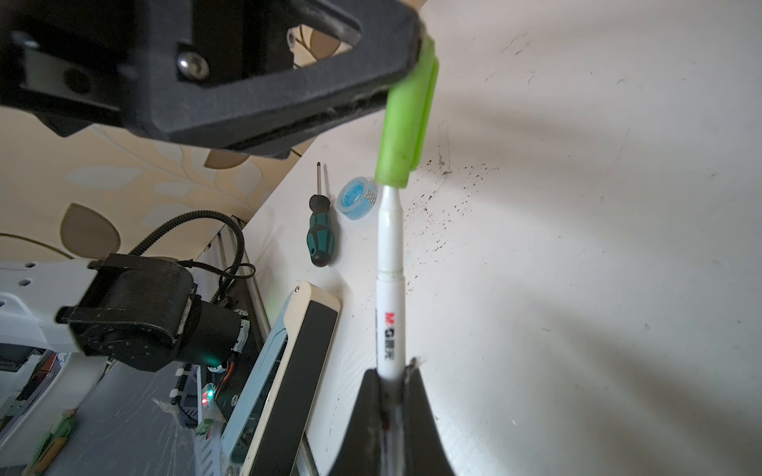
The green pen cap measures 14 millimetres across.
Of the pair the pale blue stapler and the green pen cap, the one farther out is the pale blue stapler.
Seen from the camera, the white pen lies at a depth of 83 millimetres.
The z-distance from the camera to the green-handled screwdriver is 319 millimetres.
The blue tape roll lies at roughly 352 millimetres from the camera.
